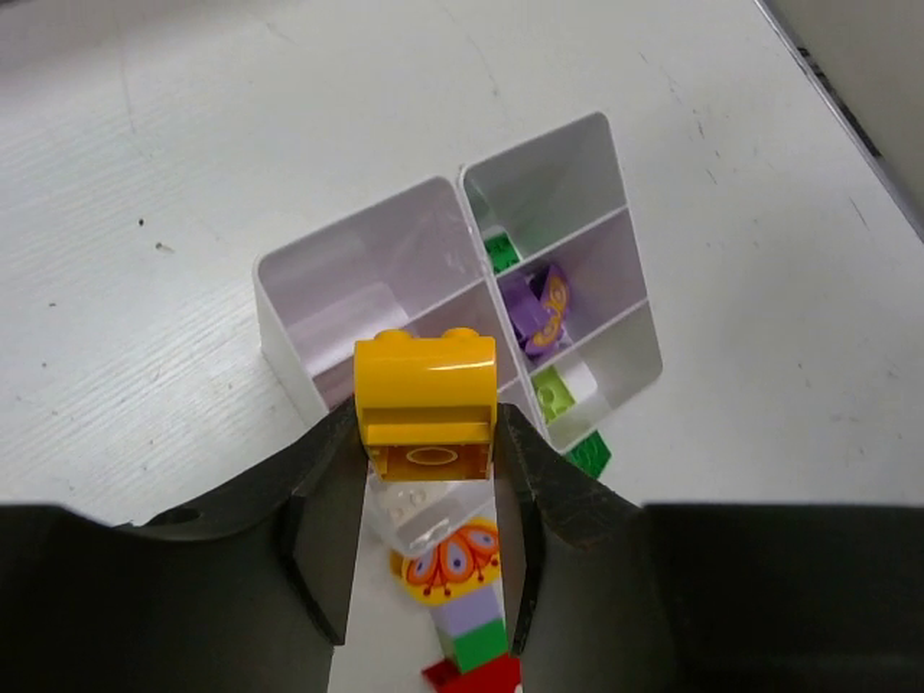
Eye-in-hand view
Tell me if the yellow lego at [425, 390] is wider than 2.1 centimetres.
yes
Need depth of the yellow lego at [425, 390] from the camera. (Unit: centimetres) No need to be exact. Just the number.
13
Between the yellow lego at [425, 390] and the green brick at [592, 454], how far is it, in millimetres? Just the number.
254
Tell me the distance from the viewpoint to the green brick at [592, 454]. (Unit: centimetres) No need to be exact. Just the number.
36
